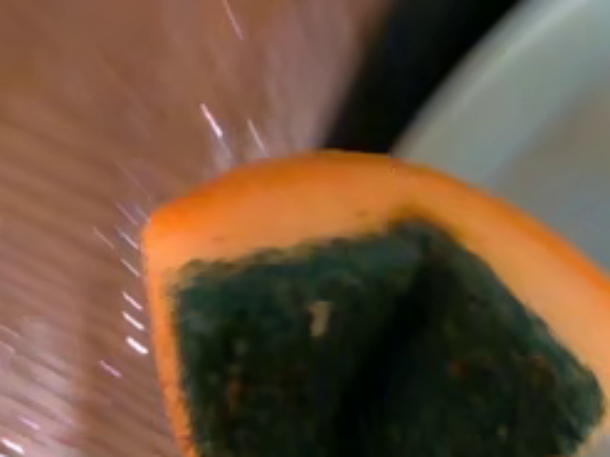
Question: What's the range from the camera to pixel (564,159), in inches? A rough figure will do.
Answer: 5 inches.

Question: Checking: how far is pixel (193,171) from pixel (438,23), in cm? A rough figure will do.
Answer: 4 centimetres.

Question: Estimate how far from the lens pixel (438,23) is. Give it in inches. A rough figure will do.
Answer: 5 inches.

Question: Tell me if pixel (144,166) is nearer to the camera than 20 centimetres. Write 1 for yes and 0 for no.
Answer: 1

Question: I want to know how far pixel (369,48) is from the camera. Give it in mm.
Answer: 122 millimetres.

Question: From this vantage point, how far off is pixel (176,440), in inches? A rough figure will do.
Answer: 5 inches.

